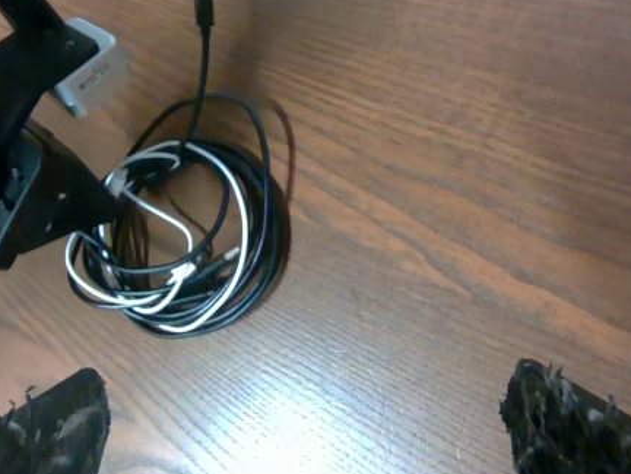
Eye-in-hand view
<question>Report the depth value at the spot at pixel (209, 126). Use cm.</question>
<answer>35.3 cm.</answer>
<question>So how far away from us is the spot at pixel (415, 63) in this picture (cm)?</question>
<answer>30.7 cm.</answer>
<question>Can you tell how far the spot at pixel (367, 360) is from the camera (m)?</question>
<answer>0.283 m.</answer>
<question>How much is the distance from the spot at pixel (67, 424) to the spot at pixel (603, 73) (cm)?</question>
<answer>30.3 cm.</answer>
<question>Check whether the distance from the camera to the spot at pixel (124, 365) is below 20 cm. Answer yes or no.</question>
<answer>No.</answer>
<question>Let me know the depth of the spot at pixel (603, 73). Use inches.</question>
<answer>10.6 in.</answer>
